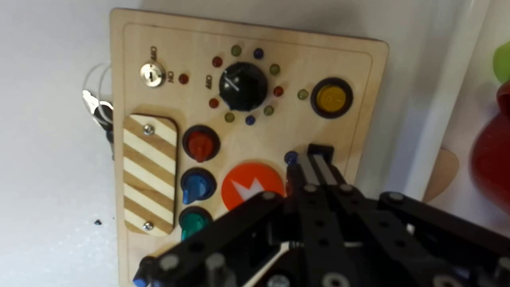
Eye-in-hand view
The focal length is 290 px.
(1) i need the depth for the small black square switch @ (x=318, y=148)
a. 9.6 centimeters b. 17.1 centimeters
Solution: b
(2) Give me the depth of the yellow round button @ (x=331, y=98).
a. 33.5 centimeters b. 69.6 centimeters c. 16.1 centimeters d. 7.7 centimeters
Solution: c
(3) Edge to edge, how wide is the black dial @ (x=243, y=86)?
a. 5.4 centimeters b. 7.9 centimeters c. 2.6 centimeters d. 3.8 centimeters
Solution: c
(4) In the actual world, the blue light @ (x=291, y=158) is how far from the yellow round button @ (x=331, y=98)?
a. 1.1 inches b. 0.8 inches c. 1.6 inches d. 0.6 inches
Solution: c
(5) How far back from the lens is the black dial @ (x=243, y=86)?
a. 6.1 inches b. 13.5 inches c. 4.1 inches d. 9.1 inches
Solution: a
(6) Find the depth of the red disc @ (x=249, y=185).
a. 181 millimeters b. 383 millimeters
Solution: a
